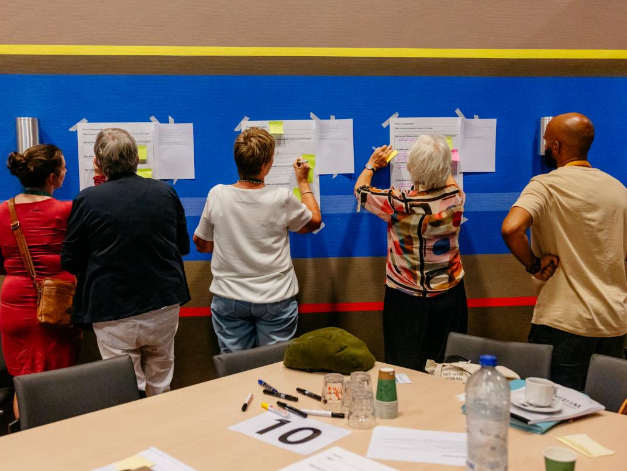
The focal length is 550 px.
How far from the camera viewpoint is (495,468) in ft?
4.05

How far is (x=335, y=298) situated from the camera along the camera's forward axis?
11.4 feet

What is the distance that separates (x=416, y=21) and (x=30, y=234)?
8.27 feet

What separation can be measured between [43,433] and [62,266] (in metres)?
1.06

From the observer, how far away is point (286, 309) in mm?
2842

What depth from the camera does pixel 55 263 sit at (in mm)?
2650

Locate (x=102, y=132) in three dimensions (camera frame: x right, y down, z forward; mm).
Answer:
(-983, -481, 2549)

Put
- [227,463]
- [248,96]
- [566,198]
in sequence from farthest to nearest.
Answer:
[248,96], [566,198], [227,463]

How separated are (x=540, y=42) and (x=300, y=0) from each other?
157cm

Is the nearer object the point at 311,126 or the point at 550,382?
the point at 550,382

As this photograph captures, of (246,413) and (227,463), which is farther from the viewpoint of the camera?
(246,413)

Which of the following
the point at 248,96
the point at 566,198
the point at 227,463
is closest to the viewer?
the point at 227,463

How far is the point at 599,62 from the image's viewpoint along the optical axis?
11.8 ft

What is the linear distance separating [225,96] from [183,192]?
64cm

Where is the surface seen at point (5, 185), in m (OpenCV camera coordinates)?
(-1.82, -0.29, 3.22)

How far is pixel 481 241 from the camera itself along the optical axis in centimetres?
357

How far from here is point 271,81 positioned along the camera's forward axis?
3.37 metres

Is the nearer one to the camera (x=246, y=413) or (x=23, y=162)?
(x=246, y=413)

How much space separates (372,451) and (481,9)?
295 cm

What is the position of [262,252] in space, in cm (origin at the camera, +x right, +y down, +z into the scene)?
(-26, 8, 278)

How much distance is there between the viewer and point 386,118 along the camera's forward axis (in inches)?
137

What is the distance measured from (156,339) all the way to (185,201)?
40.0 inches

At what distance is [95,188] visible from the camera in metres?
2.47
